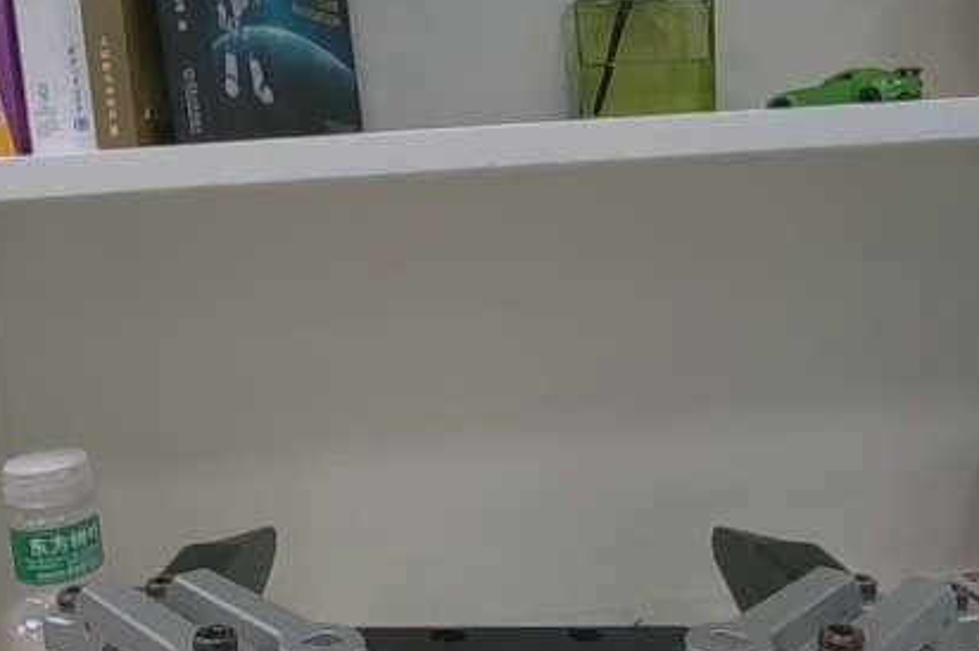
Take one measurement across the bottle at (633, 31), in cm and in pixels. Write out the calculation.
Real size: about 9.3 cm
Edge pixels: (568, 34), (713, 28)
Apparent size = sqrt((713 - 568)^2 + (34 - 28)^2) = 145 px
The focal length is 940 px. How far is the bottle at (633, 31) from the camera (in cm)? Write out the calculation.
Depth = focal length * real size / apparent size = 940 * 9.3 / 145 = 60.3 cm
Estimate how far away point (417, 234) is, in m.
0.648
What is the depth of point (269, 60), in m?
0.498
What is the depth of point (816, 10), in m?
0.643
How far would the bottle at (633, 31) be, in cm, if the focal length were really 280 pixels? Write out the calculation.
Depth = focal length * real size / apparent size = 280 * 9.3 / 145 = 18.0 cm
